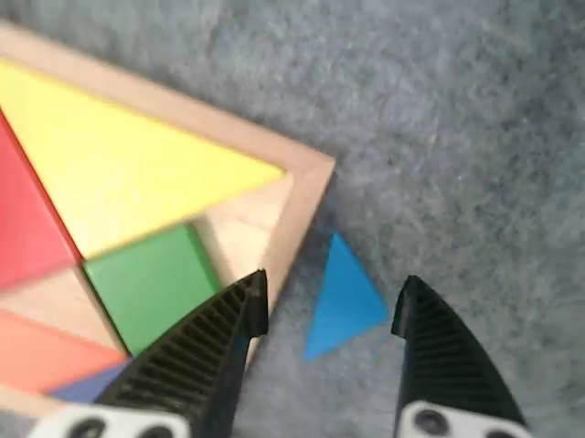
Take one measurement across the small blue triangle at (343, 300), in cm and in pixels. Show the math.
Actual size ≈ 2.6 cm
Edge pixels: (318, 294), (389, 312)
Apparent size = √((389 - 318)² + (312 - 294)²) = 73 px
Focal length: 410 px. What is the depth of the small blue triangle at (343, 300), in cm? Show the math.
Depth = focal length · actual size / apparent size = 410 · 2.6 / 73 = 14.6 cm
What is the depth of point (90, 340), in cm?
14.6
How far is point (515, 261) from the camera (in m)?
0.149
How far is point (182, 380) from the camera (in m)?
0.085
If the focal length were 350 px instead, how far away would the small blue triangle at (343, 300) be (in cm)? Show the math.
Depth = focal length · actual size / apparent size = 350 · 2.6 / 73 = 12.5 cm
